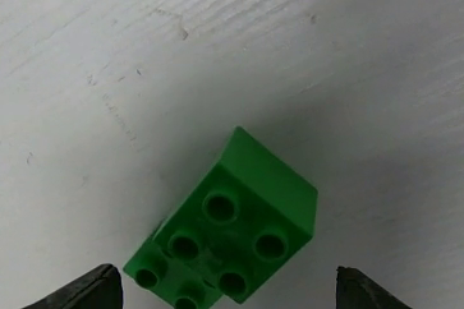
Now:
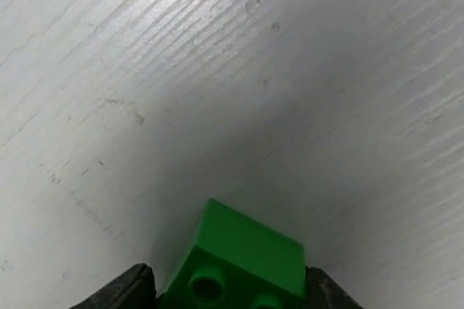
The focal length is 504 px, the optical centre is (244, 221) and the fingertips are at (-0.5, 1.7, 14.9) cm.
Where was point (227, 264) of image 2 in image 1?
[244, 188]
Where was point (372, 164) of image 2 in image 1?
[402, 118]
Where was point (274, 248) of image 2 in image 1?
[291, 184]
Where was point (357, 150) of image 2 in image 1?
[390, 102]
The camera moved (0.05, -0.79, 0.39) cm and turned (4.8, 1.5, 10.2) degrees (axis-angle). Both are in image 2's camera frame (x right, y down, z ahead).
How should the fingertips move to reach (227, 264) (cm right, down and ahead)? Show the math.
In image 1: (244, 188)
Lens distortion: small
Without the rotation = (244, 188) rotated by (-4.8, -1.5, -10.2) degrees = (229, 232)
Parallax in y = 232 − 264 = -32 px
Pixels from centre = 232 − 221 = 11 px
Depth = (focal length × move down − pixels from centre × move ahead) ÷ parallax = (504 × (-0.79) − 11 × 0.39) ÷ (-32) = (-398.16 − 4.29) ÷ (-32) = -402.45 ÷ (-32) = 12.6 cm
Right of the camera = (x − centre x) × depth ÷ focal length = (227 − 244) × 12.6 ÷ 504 = -0.4 cm
Down from the camera = (y − centre y) × depth ÷ focal length = (264 − 221) × 12.6 ÷ 504 = 1.1 cm
Offset = (right, down, depth) − fingertips = (-0.4, 1.1, 12.6) − (-0.5, 1.7, 14.9) = (0.1, -0.6, -2.3) cm
Between the fingers? no
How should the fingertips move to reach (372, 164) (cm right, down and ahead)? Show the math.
In image 1: (402, 118)
Lens distortion: small
Without the rotation = (402, 118) rotated by (-4.8, -1.5, -10.2) degrees = (369, 137)
Parallax in y = 137 − 164 = -27 px
Pixels from centre = 137 − 221 = -84 px
Depth = (focal length × move down − pixels from centre × move ahead) ÷ parallax = (504 × (-0.79) − (-84) × 0.39) ÷ (-27) = (-398.16 − (-32.76)) ÷ (-27) = -365.4 ÷ (-27) = 13.5 cm
Right of the camera = (x − centre x) × depth ÷ focal length = (372 − 244) × 13.5 ÷ 504 = 3.4 cm
Down from the camera = (y − centre y) × depth ÷ focal length = (164 − 221) × 13.5 ÷ 504 = -1.5 cm
Offset = (right, down, depth) − fingertips = (3.4, -1.5, 13.5) − (-0.5, 1.7, 14.9) = (3.9, -3.2, -1.4) cm
Between the fingers? no
